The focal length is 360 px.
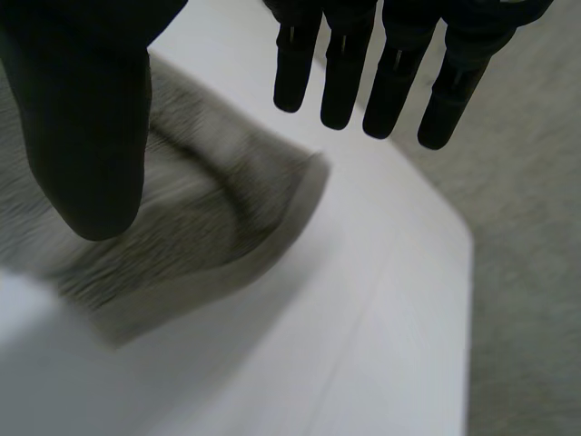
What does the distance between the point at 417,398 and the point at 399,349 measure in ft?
0.125

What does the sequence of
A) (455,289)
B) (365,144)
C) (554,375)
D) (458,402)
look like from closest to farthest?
(458,402) < (455,289) < (365,144) < (554,375)

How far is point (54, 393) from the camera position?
147 mm

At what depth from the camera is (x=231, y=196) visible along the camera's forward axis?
28.1cm

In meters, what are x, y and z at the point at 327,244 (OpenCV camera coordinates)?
(0.036, 0.027, 0.322)

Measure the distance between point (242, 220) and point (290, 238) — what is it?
4.5 cm

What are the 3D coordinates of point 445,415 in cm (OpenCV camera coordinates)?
(12.8, 16.3, 28.8)

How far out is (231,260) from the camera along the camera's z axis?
247 millimetres

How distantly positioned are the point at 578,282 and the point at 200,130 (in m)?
0.635

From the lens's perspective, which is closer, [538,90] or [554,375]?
[538,90]

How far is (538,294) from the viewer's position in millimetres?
610

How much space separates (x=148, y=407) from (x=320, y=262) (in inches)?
6.77

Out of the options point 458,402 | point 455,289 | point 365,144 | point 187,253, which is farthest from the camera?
point 365,144

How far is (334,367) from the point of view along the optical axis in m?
0.246

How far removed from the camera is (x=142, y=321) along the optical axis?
0.186 metres

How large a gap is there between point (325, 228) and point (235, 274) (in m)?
0.120

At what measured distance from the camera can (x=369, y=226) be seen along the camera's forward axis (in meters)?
0.389

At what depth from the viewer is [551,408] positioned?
683 millimetres

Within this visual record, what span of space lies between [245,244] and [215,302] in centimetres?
5.6

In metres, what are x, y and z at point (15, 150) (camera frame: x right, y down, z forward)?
(-0.150, -0.036, 0.196)

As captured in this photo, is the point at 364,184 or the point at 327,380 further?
the point at 364,184

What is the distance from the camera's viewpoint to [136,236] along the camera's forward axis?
0.212 meters

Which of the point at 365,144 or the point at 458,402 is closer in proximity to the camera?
the point at 458,402
